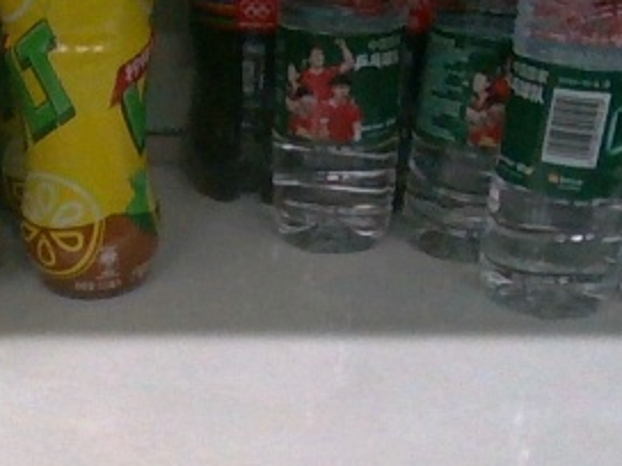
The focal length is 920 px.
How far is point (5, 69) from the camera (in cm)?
40.1
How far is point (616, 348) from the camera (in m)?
0.41
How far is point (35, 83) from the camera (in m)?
0.38
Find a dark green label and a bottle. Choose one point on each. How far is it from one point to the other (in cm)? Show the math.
Dark green label: at (581, 126), depth ≈ 37.5 cm
Bottle: at (595, 28), depth ≈ 36.0 cm
Offset across the image ≈ 3.5 cm
Depth offset = 37.5 - 36.0 = 1.5 cm
Straight-line distance = √(offset across the image² + depth offset²) = √(3.5² + 1.5²) = 3.8 cm
